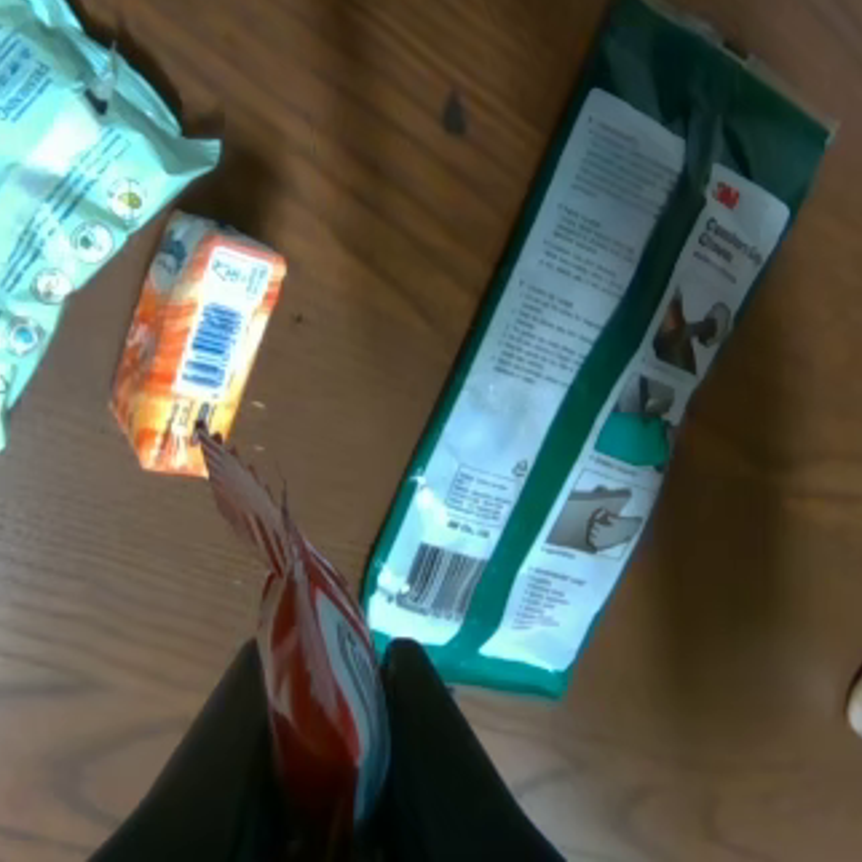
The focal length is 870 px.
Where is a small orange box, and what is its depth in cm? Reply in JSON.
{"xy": [212, 285], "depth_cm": 25.3}
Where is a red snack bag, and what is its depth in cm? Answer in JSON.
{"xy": [314, 635], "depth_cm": 8.2}
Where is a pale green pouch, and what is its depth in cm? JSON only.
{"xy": [33, 161], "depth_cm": 25.0}
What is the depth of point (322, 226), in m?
0.317
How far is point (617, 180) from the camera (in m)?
0.350
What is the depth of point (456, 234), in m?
0.340
